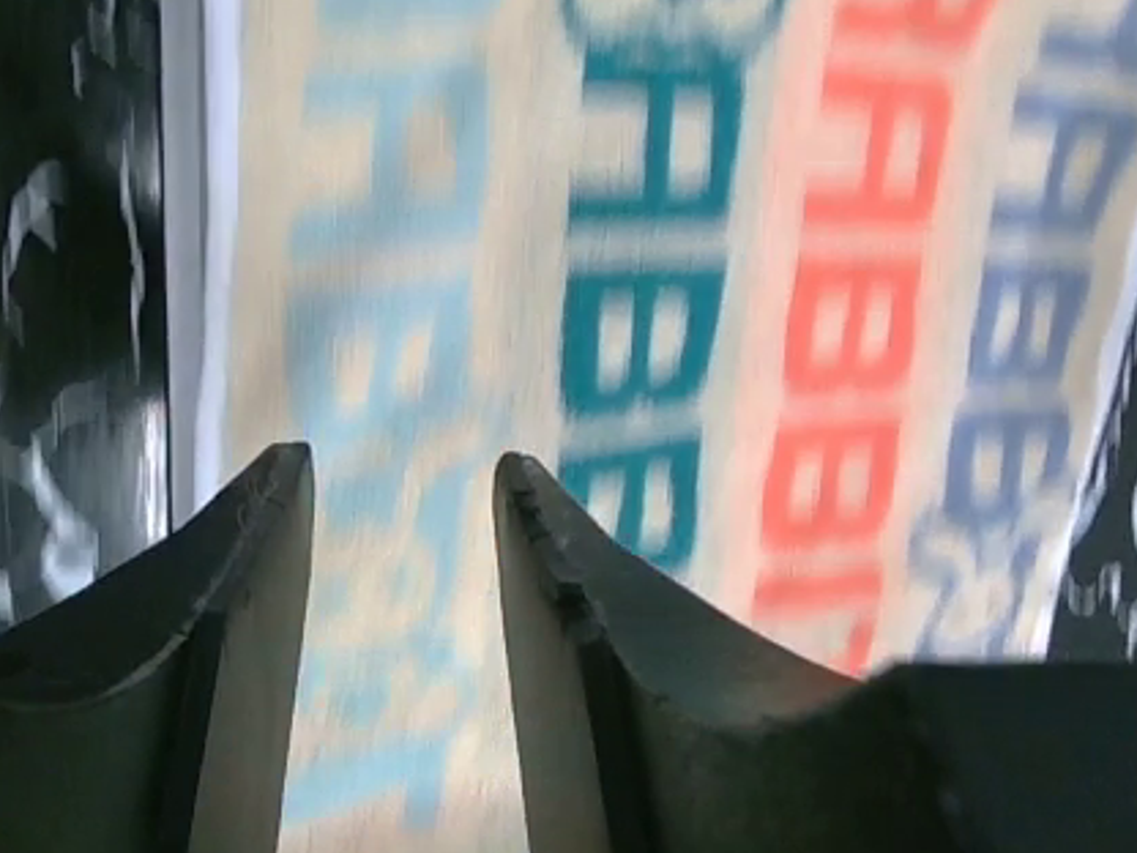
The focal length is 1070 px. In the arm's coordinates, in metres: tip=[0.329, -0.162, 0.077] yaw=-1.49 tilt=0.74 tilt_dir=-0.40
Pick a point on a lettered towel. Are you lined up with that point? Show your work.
Lettered towel: at (720, 170)
Going straight down, the gripper lands at: (275, 373)
Offset right in the image ≈ 0.099 m
Offset up in the image ≈ 0.038 m
Image right, in the arm's axes = (cos(yaw), sin(yaw)) = (cos(-1.49), sin(-1.49)) = (0.081, -0.997)
Image up, in the arm's axes = (-sin(yaw), cos(yaw)) = (0.997, 0.081)
Move = offset right × image right + offset up × image up = 0.099 × (0.081, -0.997) + 0.038 × (0.997, 0.081) = (0.046, -0.096) m
New position = tip + move = (0.329, -0.162) + (0.046, -0.096) = (0.375, -0.258) m
Length of the move = √(0.046² + (-0.096)²) = 0.106 m
Lined up (within 0.02 m)? 0.106 ≥ 0.02, so no
